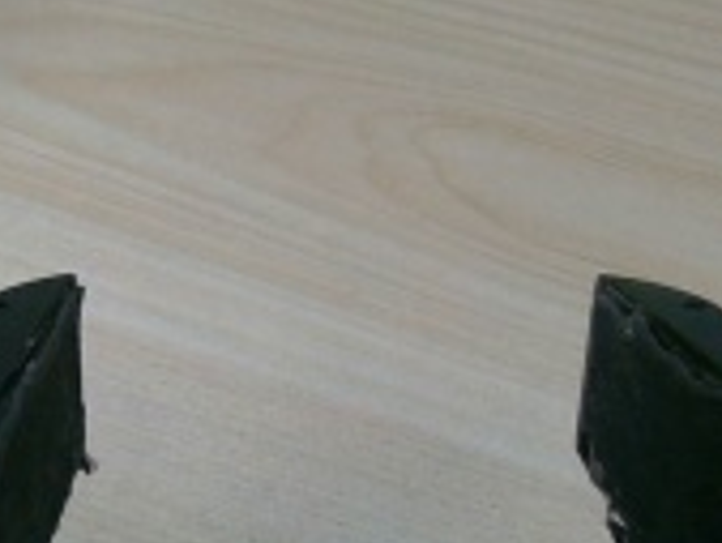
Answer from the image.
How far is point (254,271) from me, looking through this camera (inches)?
6.9
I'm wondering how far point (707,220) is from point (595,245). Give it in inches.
1.0
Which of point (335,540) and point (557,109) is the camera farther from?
point (557,109)
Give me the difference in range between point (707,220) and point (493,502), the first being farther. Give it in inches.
1.8
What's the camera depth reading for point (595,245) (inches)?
7.5
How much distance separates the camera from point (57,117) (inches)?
7.6
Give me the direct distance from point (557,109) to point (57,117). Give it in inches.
4.3
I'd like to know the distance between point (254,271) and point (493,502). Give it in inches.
2.4
